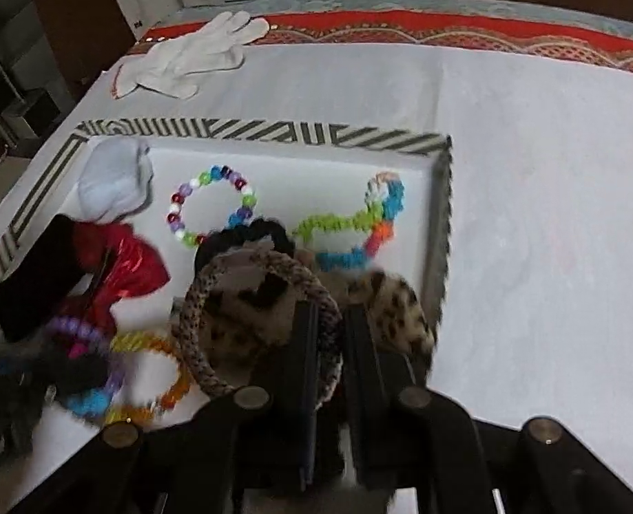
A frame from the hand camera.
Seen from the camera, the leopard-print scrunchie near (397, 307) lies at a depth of 181 millimetres.
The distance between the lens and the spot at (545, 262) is 236 millimetres.
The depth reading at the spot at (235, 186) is 302 millimetres.
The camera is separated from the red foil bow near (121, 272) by 265 millimetres.
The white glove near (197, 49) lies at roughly 421 millimetres from the camera.
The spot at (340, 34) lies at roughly 404 millimetres from the camera.
